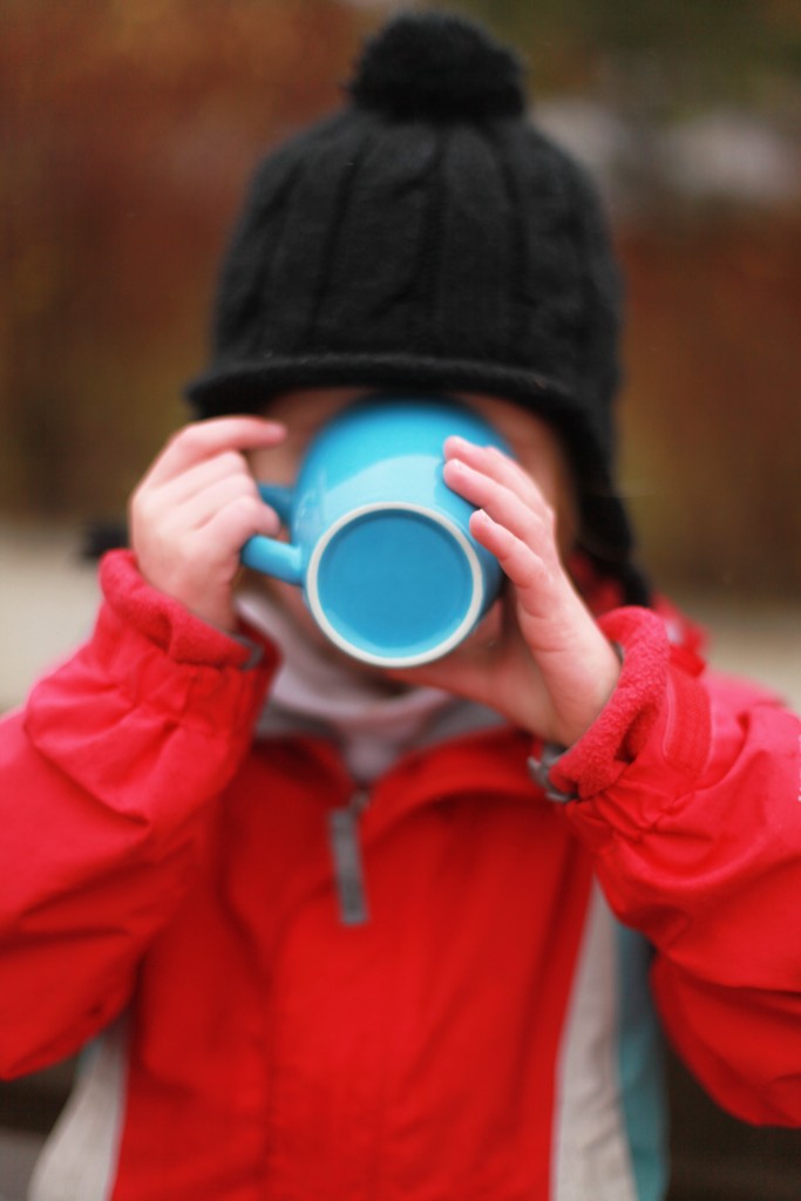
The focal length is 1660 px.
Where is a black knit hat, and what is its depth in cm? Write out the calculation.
Pixel: (434, 257)
Opposite edges: (318, 128), (645, 598)
Apparent size = √((645 − 318)² + (598 − 128)²) = 573 px
True size ≈ 28.1 cm
Distance = focal length × true size / apparent size = 1660 × 28.1 / 573 = 81.4 cm
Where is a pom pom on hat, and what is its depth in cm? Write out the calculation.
Pixel: (438, 70)
Opposite edges: (358, 63), (521, 80)
Apparent size = √((521 − 358)² + (80 − 63)²) = 164 px
True size ≈ 8.3 cm
Distance = focal length × true size / apparent size = 1660 × 8.3 / 164 = 84.0 cm
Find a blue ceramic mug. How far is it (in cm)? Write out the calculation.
Pixel: (384, 531)
Opposite edges: (377, 399), (391, 665)
Apparent size = √((391 − 377)² + (665 − 399)²) = 266 px
True size ≈ 11.0 cm
Distance = focal length × true size / apparent size = 1660 × 11.0 / 266 = 68.6 cm
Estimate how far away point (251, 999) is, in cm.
81.2
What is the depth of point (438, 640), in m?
0.68
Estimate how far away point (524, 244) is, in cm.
81.4
